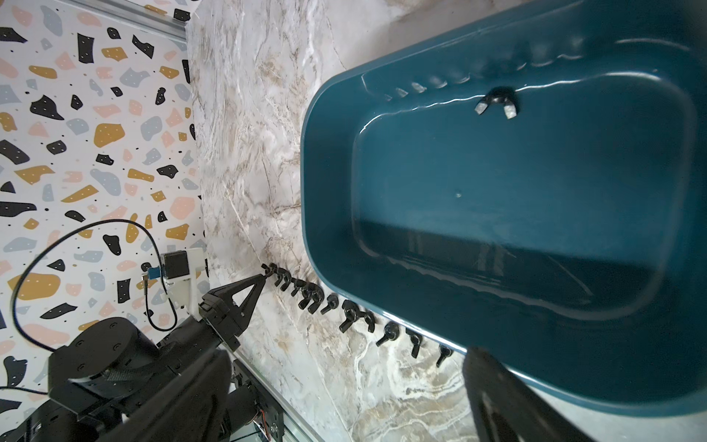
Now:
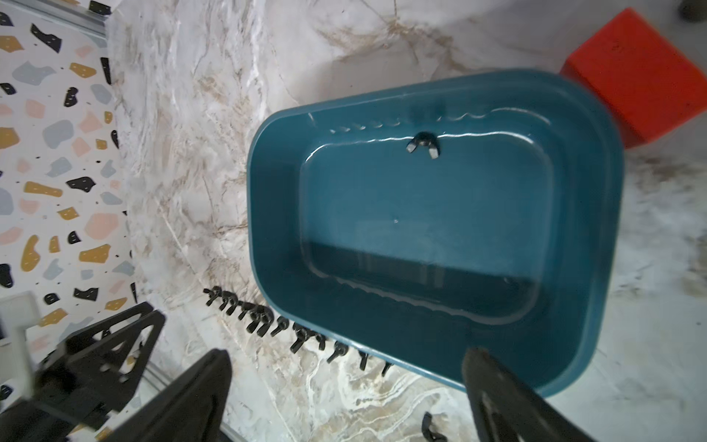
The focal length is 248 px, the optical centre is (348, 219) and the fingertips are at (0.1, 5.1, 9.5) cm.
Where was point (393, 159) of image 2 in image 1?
[458, 123]
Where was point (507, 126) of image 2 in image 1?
[619, 63]
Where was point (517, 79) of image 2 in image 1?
out of view
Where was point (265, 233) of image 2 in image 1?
[317, 210]
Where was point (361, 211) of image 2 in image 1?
[417, 186]
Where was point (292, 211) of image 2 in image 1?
[344, 188]
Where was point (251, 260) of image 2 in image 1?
[303, 238]
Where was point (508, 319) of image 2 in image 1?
[610, 314]
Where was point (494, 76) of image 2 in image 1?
out of view
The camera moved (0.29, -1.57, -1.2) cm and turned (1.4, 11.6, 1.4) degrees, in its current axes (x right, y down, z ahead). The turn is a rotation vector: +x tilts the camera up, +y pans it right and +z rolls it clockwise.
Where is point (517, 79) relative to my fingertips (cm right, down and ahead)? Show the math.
Same point in image 1: out of view, so can't triangulate
Depth by eye ≈ 11.7 cm
Right of the camera ≈ 8.0 cm
Down from the camera ≈ -6.2 cm
Offset = (right, down, depth) − fingertips = (8.0, -6.2, 11.7) − (0.1, 5.1, 9.5) = (7.9, -11.3, 2.2) cm
Between the fingers? no
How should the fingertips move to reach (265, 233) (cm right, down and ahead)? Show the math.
Same point in image 1: (317, 210)
Lens distortion: small, but non-square pixels can throw off triangulation
Depth by eye ≈ 24.3 cm
Right of the camera = (x − centre x) × depth ÷ focal length = (265 − 348) × 24.3 ÷ 248 = -8.1 cm
Down from the camera = (y − centre y) × depth ÷ focal length = (233 − 219) × 24.3 ÷ 248 = 1.4 cm
Offset = (right, down, depth) − fingertips = (-8.1, 1.4, 24.3) − (0.1, 5.1, 9.5) = (-8.2, -3.7, 14.8) cm
Between the fingers? no
